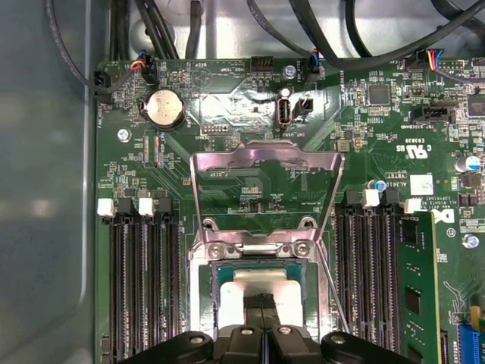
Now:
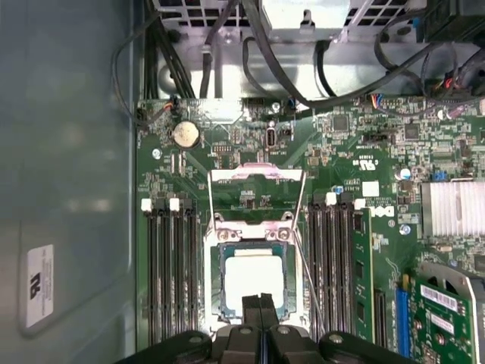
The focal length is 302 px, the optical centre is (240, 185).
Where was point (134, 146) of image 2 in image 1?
[93, 125]
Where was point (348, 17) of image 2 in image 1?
out of view
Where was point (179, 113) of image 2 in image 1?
[155, 79]
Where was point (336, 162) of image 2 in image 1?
[373, 148]
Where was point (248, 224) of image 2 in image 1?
[251, 233]
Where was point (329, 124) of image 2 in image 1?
[363, 96]
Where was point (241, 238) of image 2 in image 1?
[242, 254]
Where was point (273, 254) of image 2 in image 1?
[287, 277]
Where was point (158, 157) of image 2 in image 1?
[125, 140]
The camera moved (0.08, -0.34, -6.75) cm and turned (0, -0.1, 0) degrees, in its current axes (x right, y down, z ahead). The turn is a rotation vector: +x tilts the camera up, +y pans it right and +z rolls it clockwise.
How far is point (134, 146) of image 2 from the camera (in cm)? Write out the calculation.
Match in image 1: (93, 125)
Lens distortion: small
With the camera's turn undone = (93, 125) rotated by (0, 0.1, 0) degrees = (94, 125)
Parallax in x = 94 - 134 = -40 px
Pixels from centre = 94 - 240 = -146 px
Depth = (focal length × move right - pixels from centre × move ahead) / parallax = (302 × 0.08 - (-146) × (-6.75)) / (-40) = (24.16 - 985.5) / (-40) = -961.34 / (-40) = 24.0 cm
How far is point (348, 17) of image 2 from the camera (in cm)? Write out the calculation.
Match in image 1: out of view, so can't triangulate
Depth by eye ≈ 23.7 cm
